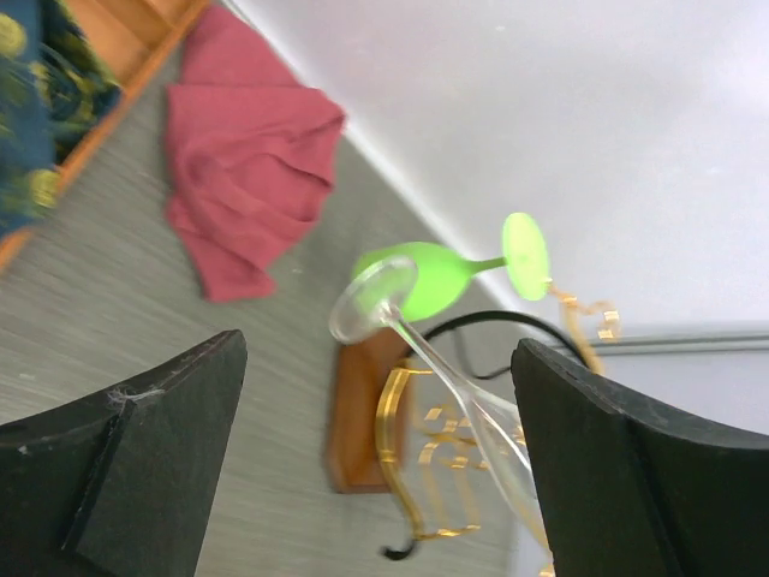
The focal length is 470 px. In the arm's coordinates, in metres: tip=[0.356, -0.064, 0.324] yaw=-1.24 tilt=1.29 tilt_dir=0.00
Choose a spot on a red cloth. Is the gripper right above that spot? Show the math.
Red cloth: at (252, 135)
Where the gripper would land: (60, 380)
Error right in the picture ≈ 0.118 m
Error up in the picture ≈ 0.247 m
Picture right, in the arm's axes = (cos(yaw), sin(yaw)) = (cos(-1.24), sin(-1.24)) = (0.325, -0.946)
Picture up, in the arm's axes = (-sin(yaw), cos(yaw)) = (0.946, 0.325)
Move = error right × picture right + error up × picture up = 0.118 × (0.325, -0.946) + 0.247 × (0.946, 0.325) = (0.272, -0.031) m
Goal = tip + move = (0.356, -0.064) + (0.272, -0.031) = (0.628, -0.095) m
Distance to move = √(0.272² + (-0.031)²) = 0.274 m
Lined up (within 0.02 m)? 0.274 ≥ 0.02, so no
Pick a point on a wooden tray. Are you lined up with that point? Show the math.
Wooden tray: at (135, 35)
Where the gripper would land: (60, 380)
Error right in the picture ≈ 0.004 m
Error up in the picture ≈ 0.300 m
Picture right, in the arm's axes = (cos(yaw), sin(yaw)) = (cos(-1.24), sin(-1.24)) = (0.325, -0.946)
Picture up, in the arm's axes = (-sin(yaw), cos(yaw)) = (0.946, 0.325)
Move = error right × picture right + error up × picture up = 0.004 × (0.325, -0.946) + 0.300 × (0.946, 0.325) = (0.285, 0.094) m
Goal = tip + move = (0.356, -0.064) + (0.285, 0.094) = (0.641, 0.030) m
Distance to move = √(0.285² + 0.094²) = 0.300 m
Lined up (within 0.02 m)? 0.300 ≥ 0.02, so no
